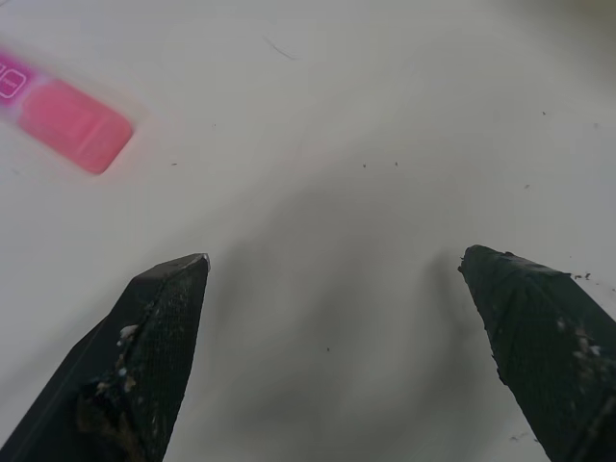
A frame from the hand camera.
* **distance between the surface at (311,414) and the surface at (545,360):** 6.7 cm.
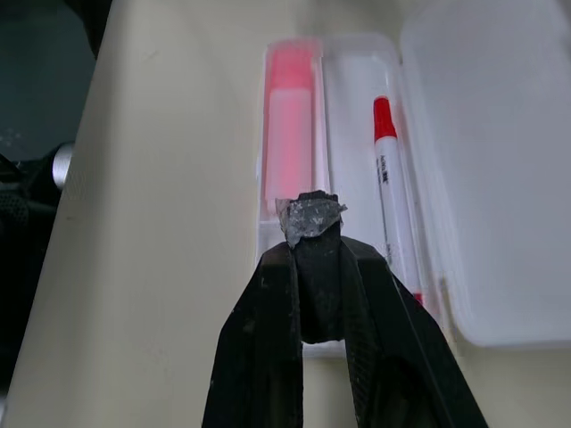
* **distance between the surface at (130,197) and the surface at (451,141):** 18.1 cm.
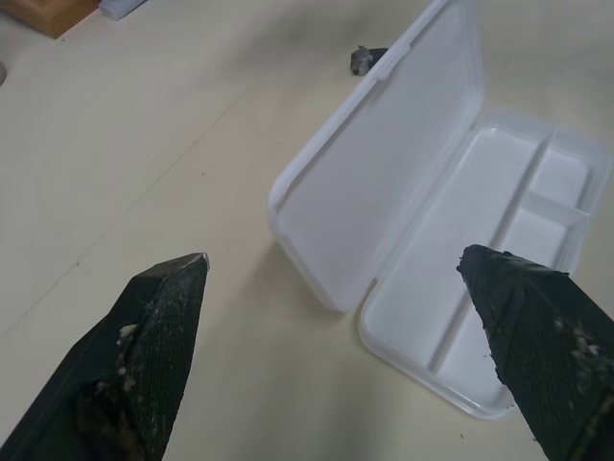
* **distance between the surface at (227,117) and the surface at (500,208):** 21.7 cm.
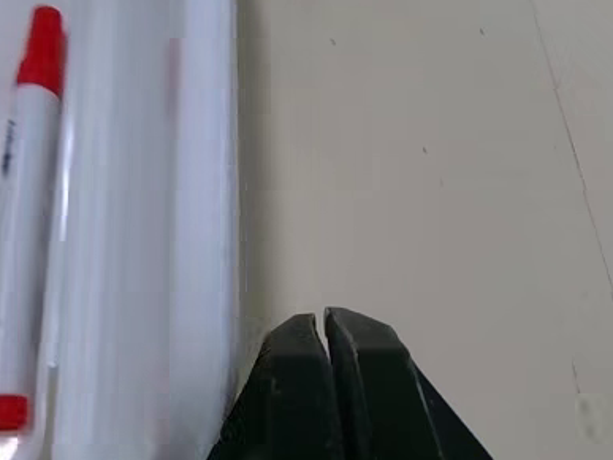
* **distance between the surface at (374,413) and the surface at (325,359):** 1.2 cm.
